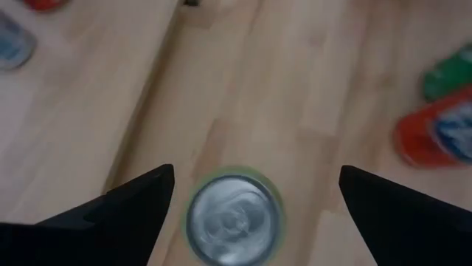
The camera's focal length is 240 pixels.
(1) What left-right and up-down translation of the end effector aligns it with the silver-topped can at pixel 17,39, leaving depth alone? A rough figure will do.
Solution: 23 cm left, 6 cm up
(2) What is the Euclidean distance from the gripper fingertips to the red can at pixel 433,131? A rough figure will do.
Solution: 18 cm
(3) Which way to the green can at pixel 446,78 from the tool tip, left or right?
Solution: Right
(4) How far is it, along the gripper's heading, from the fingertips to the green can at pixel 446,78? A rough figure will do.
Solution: 14 cm
